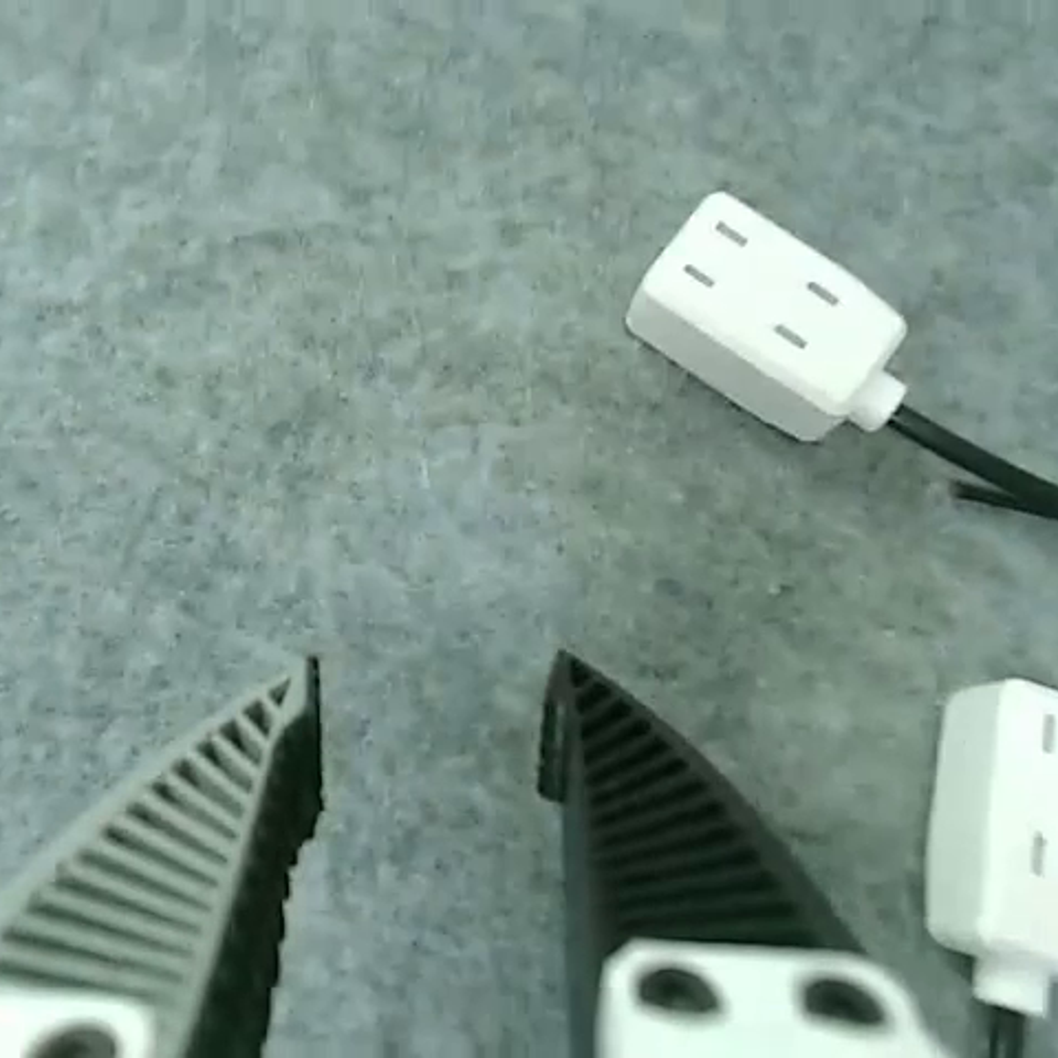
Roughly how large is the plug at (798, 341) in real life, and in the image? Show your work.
Real span ≈ 5.6 cm
Edge pixels: (663, 251), (896, 407)
Apparent span = √((896 - 663)² + (407 - 251)²) = 280 px
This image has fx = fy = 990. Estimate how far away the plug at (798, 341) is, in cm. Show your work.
Depth = focal length × real span / apparent span = 990 × 5.6 / 280 = 19.8 cm
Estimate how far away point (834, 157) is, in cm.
23.5
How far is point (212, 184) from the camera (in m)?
0.217
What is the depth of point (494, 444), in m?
0.205
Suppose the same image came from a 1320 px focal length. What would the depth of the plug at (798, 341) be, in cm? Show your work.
Depth = focal length × real span / apparent span = 1320 × 5.6 / 280 = 26.4 cm
